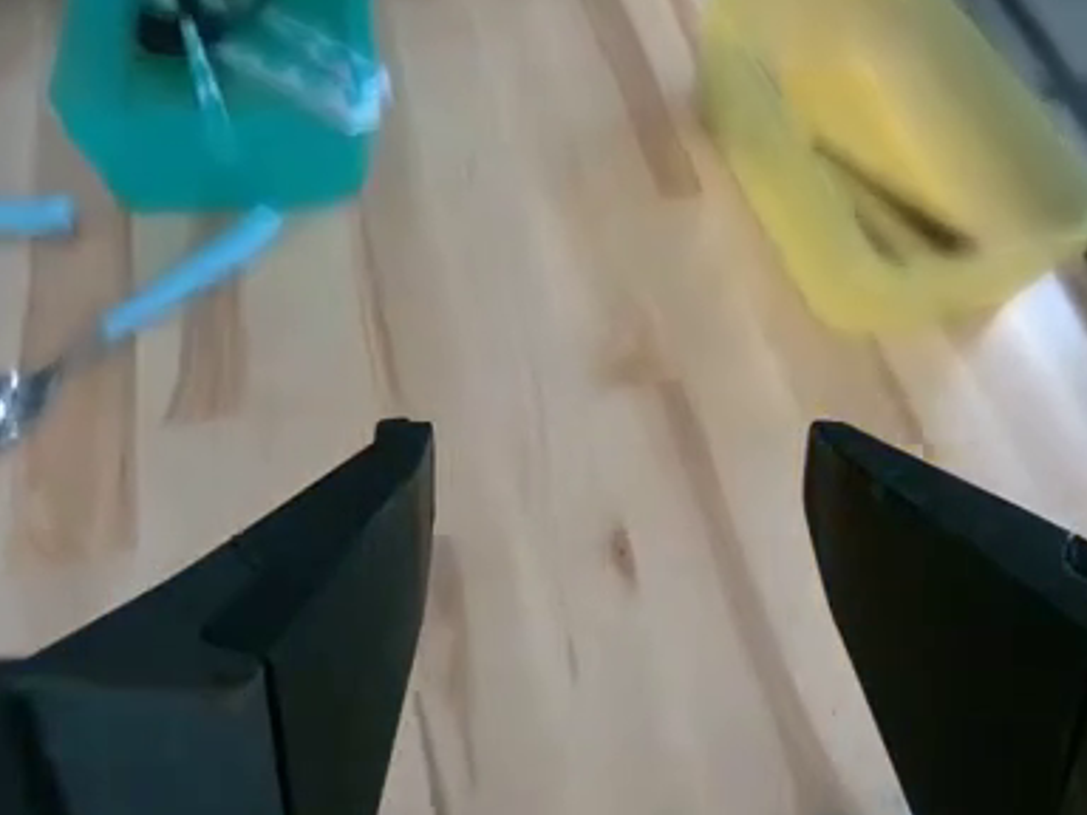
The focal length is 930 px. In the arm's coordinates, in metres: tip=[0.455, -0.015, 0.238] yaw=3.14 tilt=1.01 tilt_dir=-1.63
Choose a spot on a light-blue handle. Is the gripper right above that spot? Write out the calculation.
Light-blue handle: pixel (210, 264)
Where the gripper would land: (524, 806)
Error right in the image ≈ -0.138 m
Error up in the image ≈ 0.197 m
Image right, in the arm's axes = (cos(yaw), sin(yaw)) = (cos(3.14), sin(3.14)) = (-1.000, 0.002)
Image up, in the arm's axes = (-sin(yaw), cos(yaw)) = (-0.002, -1.000)
Move = error right × image right + error up × image up = -0.138 × (-1.000, 0.002) + 0.197 × (-0.002, -1.000) = (0.138, -0.197) m
New position = tip + move = (0.455, -0.015) + (0.138, -0.197) = (0.593, -0.212) m
Distance to move = √(0.138² + (-0.197)²) = 0.241 m
Lined up (within 0.02 m)? 0.241 ≥ 0.02, so no
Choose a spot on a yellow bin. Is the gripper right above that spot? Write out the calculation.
Yellow bin: pixel (929, 193)
Where the gripper would land: (524, 806)
Error right in the image ≈ 0.202 m
Error up in the image ≈ 0.283 m
Image right, in the arm's axes = (cos(yaw), sin(yaw)) = (cos(3.14), sin(3.14)) = (-1.000, 0.002)
Image up, in the arm's axes = (-sin(yaw), cos(yaw)) = (-0.002, -1.000)
Move = error right × image right + error up × image up = 0.202 × (-1.000, 0.002) + 0.283 × (-0.002, -1.000) = (-0.203, -0.283) m
New position = tip + move = (0.455, -0.015) + (-0.203, -0.283) = (0.252, -0.298) m
Distance to move = √((-0.203)² + (-0.283)²) = 0.348 m
Lined up (within 0.02 m)? 0.348 ≥ 0.02, so no
